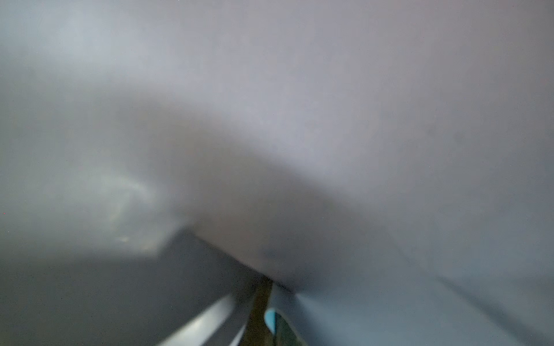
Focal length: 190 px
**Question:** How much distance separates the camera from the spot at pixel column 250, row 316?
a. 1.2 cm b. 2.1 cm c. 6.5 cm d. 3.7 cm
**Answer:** c.

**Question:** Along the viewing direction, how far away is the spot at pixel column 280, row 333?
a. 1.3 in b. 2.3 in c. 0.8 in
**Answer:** b.

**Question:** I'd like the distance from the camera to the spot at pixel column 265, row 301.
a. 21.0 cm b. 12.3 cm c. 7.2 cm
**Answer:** c.

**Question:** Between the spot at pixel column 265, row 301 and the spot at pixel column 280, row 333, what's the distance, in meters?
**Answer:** 0.014 m

